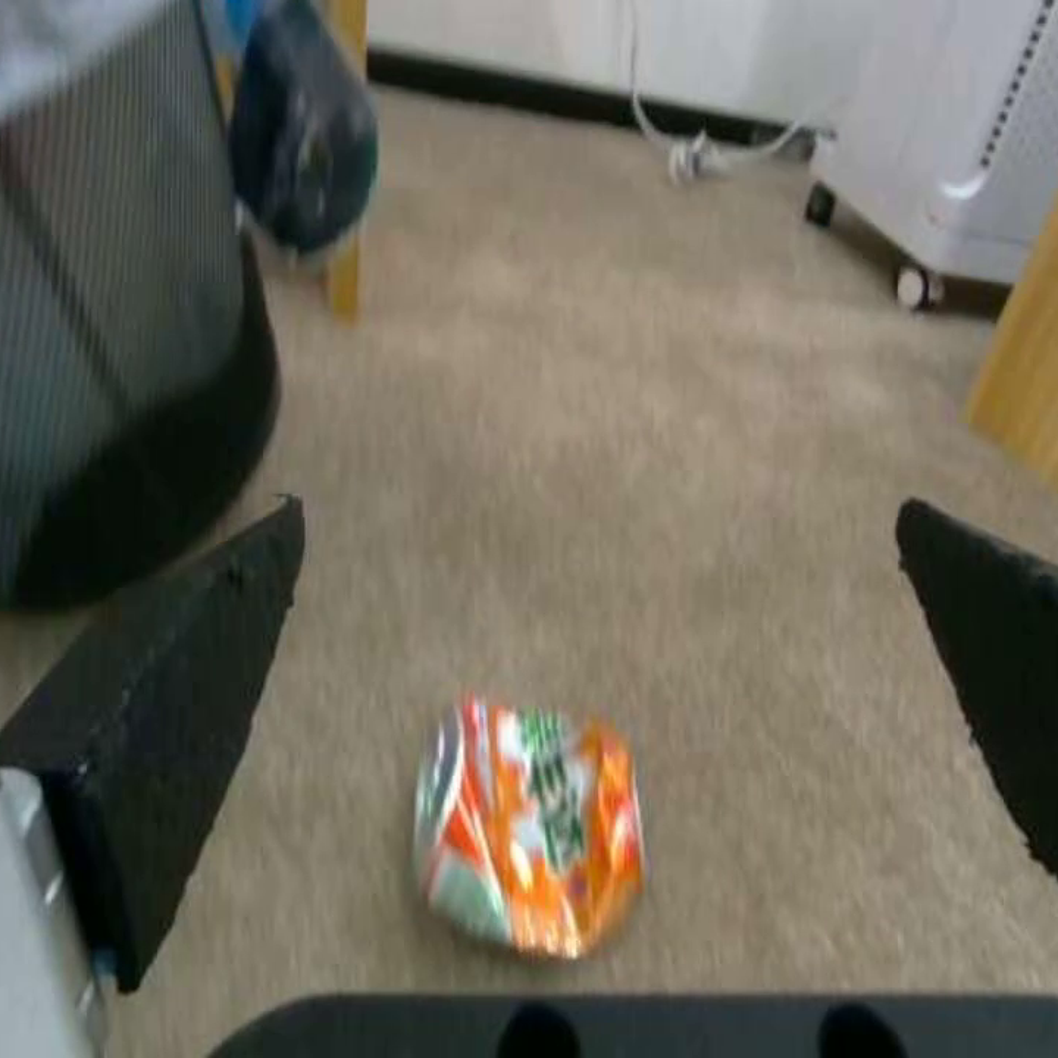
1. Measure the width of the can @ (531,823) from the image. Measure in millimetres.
Around 103 mm across.
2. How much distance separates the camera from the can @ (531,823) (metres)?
Close to 0.320 m.
